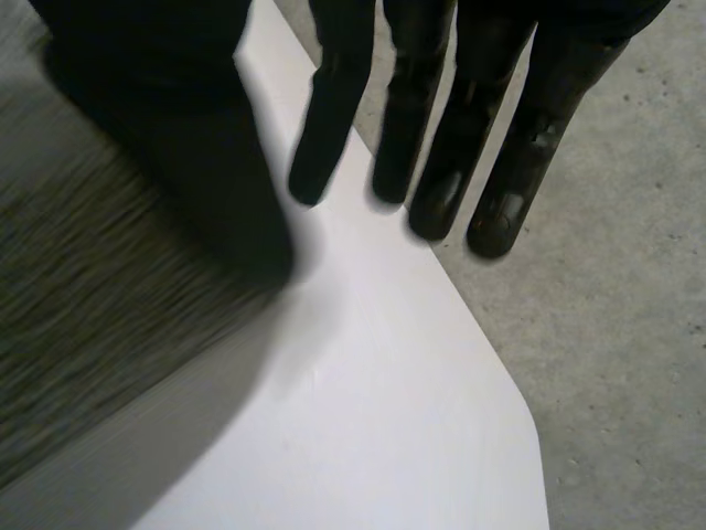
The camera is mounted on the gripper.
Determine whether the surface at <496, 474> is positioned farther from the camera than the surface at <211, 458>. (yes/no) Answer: Yes.
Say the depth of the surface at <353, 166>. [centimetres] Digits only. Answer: 44.7
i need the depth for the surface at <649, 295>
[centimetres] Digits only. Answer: 49.0
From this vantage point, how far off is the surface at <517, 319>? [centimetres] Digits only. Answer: 54.5
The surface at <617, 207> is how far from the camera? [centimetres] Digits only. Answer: 47.8
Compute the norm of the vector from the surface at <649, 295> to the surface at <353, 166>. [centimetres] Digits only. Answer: 36.6
